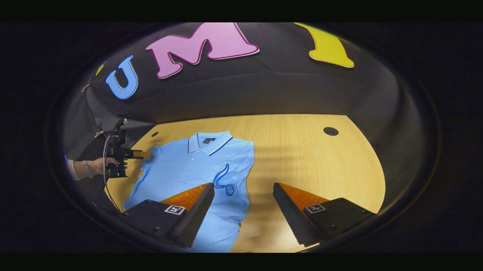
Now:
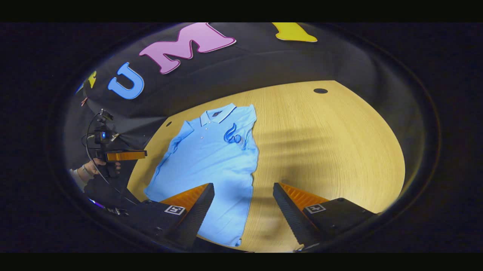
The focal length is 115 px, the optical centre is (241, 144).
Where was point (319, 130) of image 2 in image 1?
[320, 186]
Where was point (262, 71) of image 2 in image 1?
[272, 96]
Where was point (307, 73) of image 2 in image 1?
[320, 106]
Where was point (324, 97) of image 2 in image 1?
[332, 139]
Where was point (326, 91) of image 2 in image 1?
[336, 132]
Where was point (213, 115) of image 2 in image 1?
[204, 141]
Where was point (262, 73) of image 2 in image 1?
[271, 98]
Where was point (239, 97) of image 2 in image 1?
[239, 121]
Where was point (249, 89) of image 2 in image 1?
[252, 114]
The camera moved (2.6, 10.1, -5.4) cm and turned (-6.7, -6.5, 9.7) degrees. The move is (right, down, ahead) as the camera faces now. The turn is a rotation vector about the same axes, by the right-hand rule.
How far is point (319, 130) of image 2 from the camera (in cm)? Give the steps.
In image 1: (320, 186)
Lens distortion: too large to triangulate
Depth by eye ~ 24.4 cm
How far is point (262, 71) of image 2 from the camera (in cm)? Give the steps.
In image 1: (272, 96)
Lens distortion: too large to triangulate
Depth by eye ~ 39.7 cm
